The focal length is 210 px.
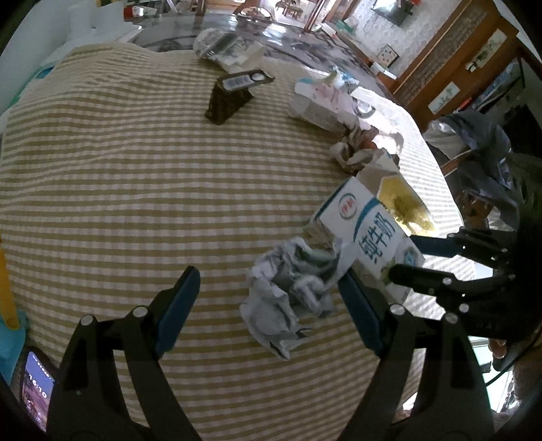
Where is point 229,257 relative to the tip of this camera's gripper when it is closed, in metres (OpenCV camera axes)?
(-0.029, -0.002, 0.017)

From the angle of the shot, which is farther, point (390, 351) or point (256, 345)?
point (256, 345)

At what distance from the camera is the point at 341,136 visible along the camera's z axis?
0.811 ft

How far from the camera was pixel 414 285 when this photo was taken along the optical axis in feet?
0.38

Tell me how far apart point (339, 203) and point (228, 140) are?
0.387 feet

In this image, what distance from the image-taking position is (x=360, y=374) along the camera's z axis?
0.441 feet

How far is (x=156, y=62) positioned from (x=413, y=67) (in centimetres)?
279.4

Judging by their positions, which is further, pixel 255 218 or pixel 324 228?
pixel 255 218

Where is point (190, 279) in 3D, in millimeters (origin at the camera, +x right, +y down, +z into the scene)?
(-41, 34, 97)

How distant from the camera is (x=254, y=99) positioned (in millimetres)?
226

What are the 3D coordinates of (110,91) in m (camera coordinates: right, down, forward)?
(-0.181, -0.138, 0.154)

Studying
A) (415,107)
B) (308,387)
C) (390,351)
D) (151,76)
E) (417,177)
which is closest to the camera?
(390,351)

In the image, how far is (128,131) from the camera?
0.16 metres

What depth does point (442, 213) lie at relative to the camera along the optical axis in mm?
275

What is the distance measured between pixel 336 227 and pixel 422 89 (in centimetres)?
263.9

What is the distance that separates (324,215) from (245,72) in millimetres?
156

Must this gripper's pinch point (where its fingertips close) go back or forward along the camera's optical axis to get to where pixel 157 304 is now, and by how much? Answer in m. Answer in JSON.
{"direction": "back", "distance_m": 0.055}

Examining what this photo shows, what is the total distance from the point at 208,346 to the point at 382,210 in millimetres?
165

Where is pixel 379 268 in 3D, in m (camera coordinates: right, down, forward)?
(0.083, 0.042, 0.138)

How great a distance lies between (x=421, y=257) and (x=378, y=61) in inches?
118.96

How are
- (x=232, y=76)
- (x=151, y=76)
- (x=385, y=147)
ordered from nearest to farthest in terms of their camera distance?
(x=232, y=76)
(x=151, y=76)
(x=385, y=147)

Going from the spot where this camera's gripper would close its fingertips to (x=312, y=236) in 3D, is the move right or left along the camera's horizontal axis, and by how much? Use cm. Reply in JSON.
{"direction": "right", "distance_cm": 3.7}

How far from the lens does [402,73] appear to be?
1.80 metres

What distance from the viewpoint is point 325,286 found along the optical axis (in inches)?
4.08

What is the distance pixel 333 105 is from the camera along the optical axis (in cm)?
20.3

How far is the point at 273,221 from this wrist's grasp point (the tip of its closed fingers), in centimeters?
4.8

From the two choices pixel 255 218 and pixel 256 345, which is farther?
pixel 255 218
